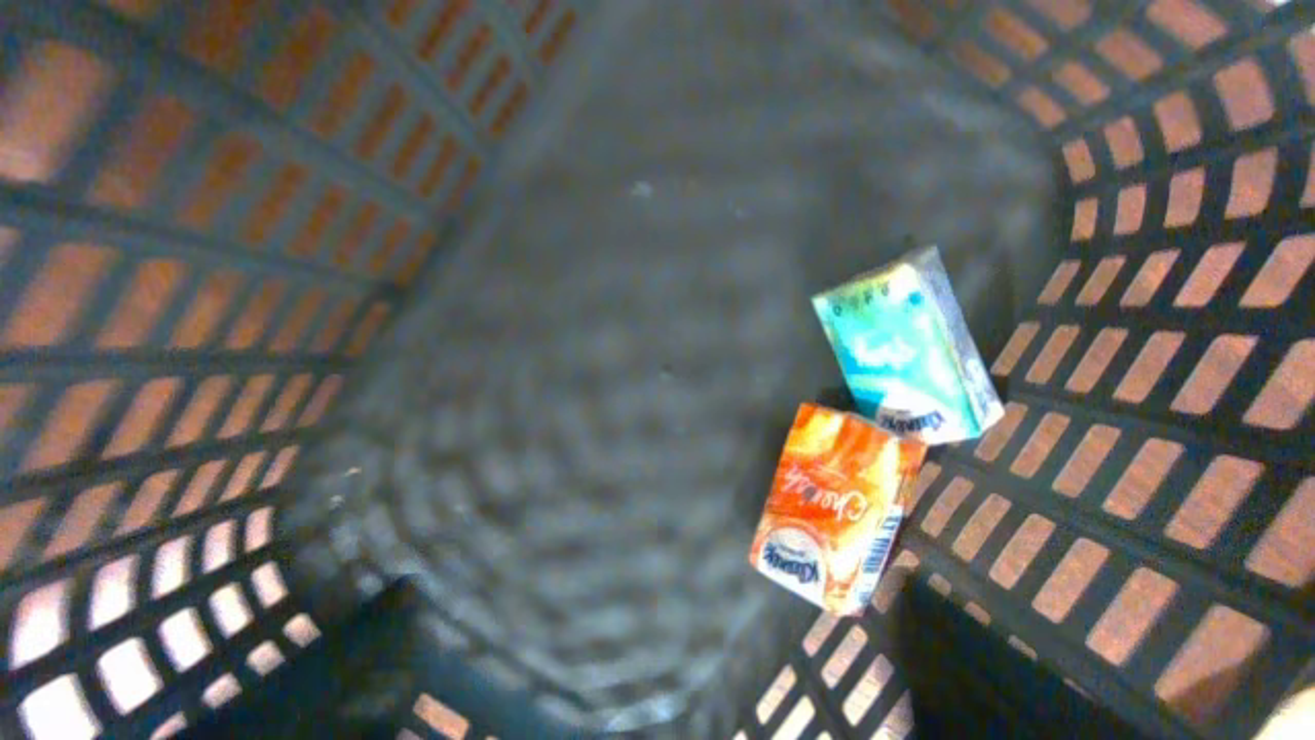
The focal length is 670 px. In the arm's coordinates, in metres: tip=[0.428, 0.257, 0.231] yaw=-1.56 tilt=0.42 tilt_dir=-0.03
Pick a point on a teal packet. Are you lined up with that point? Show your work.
Teal packet: pixel (892, 317)
Going straight down, the gripper lands at: (645, 429)
Offset right in the picture ~ 0.098 m
Offset up in the picture ~ 0.051 m
Picture right, in the arm's axes = (cos(yaw), sin(yaw)) = (cos(-1.56), sin(-1.56)) = (0.011, -1.000)
Picture up, in the arm's axes = (-sin(yaw), cos(yaw)) = (1.000, 0.011)
Move = offset right * picture right + offset up * picture up = 0.098 * (0.011, -1.000) + 0.051 * (1.000, 0.011) = (0.052, -0.097) m
Goal = tip + move = (0.428, 0.257) + (0.052, -0.097) = (0.480, 0.160) m
Distance to move = sqrt(0.052**2 + (-0.097)**2) = 0.110 m
Lined up (within 0.02 m)? 0.110 >= 0.02, so no
